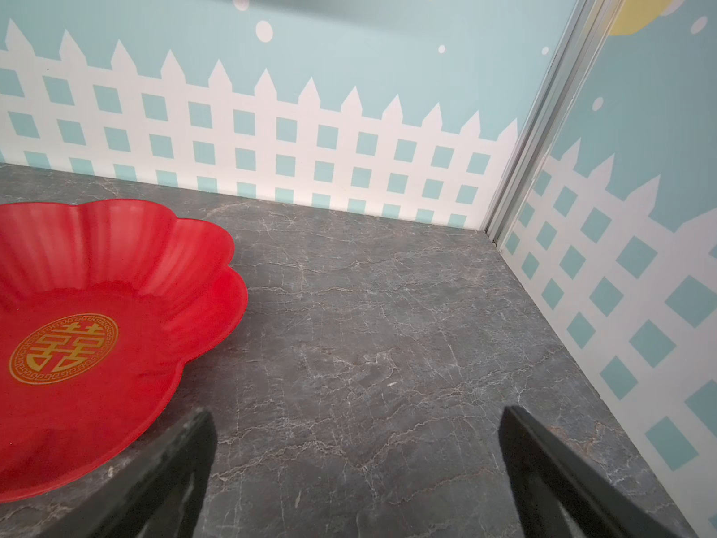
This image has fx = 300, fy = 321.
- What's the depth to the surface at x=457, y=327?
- 0.316 metres
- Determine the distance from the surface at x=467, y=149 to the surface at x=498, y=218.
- 0.125 metres
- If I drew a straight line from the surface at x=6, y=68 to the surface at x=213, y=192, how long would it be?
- 0.289 metres
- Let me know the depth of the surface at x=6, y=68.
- 0.381 metres
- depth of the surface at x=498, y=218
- 0.510 metres
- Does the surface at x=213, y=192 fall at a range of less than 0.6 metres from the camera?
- Yes
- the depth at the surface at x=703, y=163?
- 0.256 metres
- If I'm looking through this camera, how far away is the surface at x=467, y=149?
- 0.467 metres
